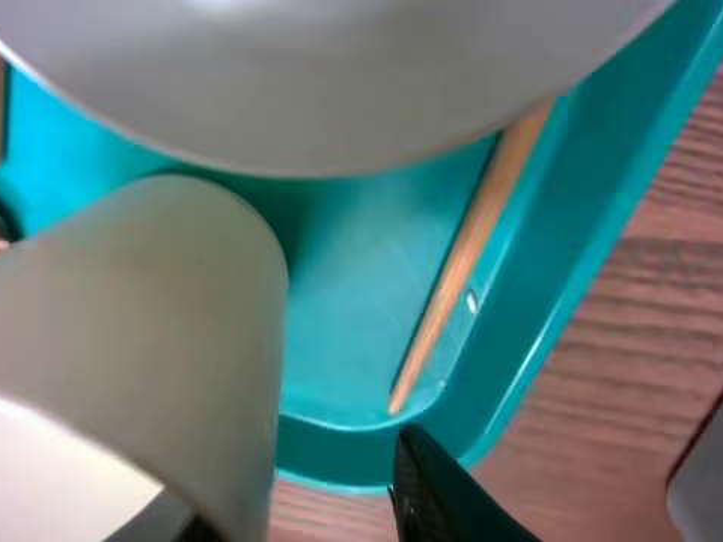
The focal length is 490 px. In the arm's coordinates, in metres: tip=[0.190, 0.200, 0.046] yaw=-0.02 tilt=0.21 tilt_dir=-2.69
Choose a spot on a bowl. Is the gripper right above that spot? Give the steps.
Bowl: at (295, 76)
Where the gripper would land: (359, 297)
Offset right in the image ≈ -0.012 m
Offset up in the image ≈ 0.063 m
Image right, in the arm's axes = (cos(yaw), sin(yaw)) = (cos(-0.02), sin(-0.02)) = (1.000, -0.020)
Image up, in the arm's axes = (-sin(yaw), cos(yaw)) = (0.020, 1.000)
Move = offset right × image right + offset up × image up = -0.012 × (1.000, -0.020) + 0.063 × (0.020, 1.000) = (-0.011, 0.063) m
Goal = tip + move = (0.190, 0.200) + (-0.011, 0.063) = (0.179, 0.263) m
Distance to move = √((-0.011)² + 0.063²) = 0.064 m
Lined up (within 0.02 m)? 0.064 ≥ 0.02, so no
